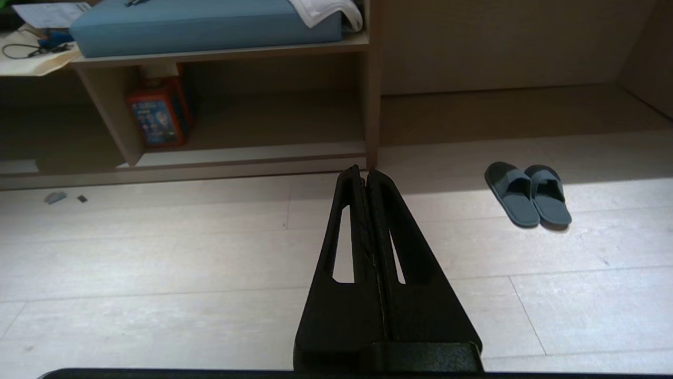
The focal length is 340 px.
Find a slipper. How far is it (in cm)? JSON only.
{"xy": [508, 180], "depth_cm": 101.9}
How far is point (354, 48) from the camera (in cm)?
90.4
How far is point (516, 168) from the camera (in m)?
1.07
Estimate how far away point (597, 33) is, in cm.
139.1
